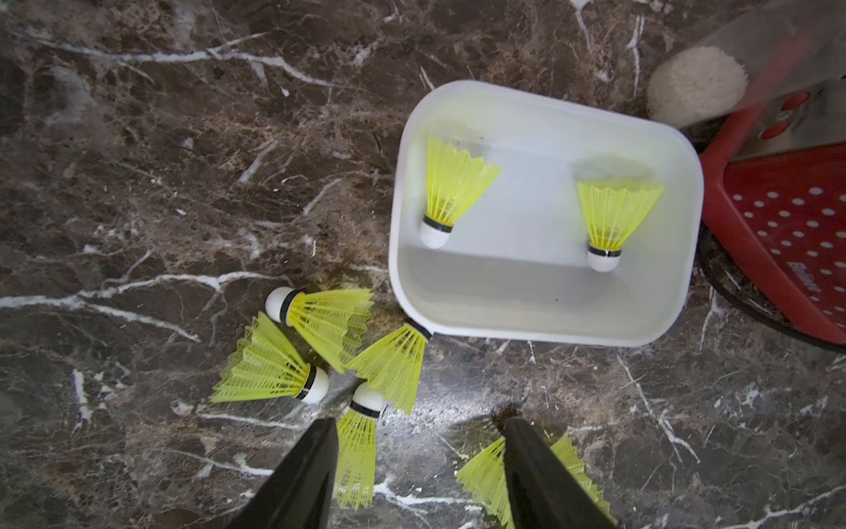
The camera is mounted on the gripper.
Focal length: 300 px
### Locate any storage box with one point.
526,332

